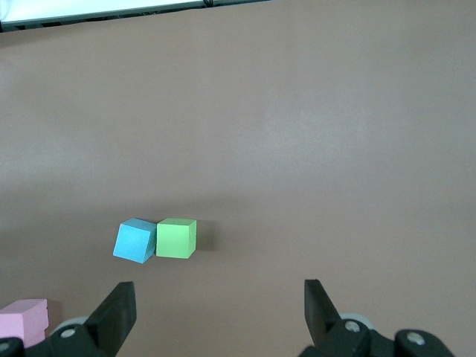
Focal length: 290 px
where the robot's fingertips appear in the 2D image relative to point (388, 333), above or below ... above
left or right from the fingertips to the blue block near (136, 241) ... left
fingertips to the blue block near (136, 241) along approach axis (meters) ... 0.352
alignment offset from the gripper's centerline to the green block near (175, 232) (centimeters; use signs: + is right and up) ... (-10.1, -7.6)
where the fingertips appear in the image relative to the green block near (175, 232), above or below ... below
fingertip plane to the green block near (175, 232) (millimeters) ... 348
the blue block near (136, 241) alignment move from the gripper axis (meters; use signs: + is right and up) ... (-0.174, -0.094)
